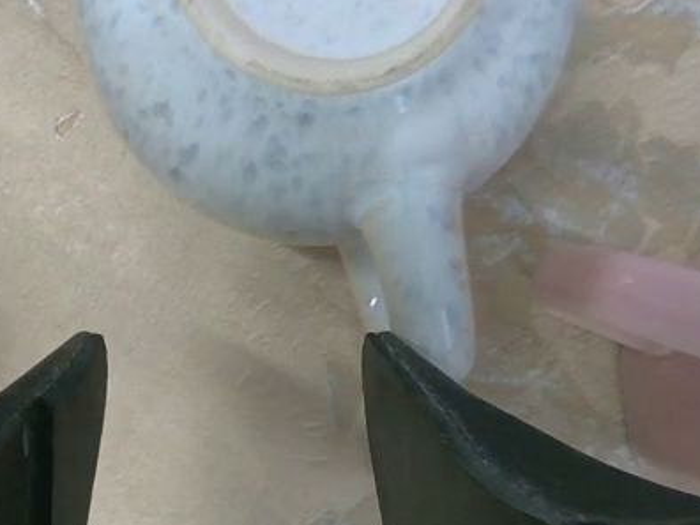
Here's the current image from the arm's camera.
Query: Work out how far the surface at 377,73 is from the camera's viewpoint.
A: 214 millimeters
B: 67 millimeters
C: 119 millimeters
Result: C: 119 millimeters
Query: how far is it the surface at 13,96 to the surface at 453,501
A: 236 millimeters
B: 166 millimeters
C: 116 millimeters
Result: B: 166 millimeters
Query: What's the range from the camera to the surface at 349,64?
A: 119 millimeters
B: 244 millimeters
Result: A: 119 millimeters
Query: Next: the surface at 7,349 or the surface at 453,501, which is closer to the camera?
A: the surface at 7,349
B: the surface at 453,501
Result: B: the surface at 453,501
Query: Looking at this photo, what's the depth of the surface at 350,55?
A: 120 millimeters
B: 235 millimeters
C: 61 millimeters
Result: A: 120 millimeters
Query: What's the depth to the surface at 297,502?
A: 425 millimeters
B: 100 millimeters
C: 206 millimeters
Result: C: 206 millimeters
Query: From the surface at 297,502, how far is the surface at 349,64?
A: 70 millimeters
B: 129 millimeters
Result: B: 129 millimeters
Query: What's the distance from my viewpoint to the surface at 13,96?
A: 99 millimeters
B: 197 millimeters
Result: B: 197 millimeters
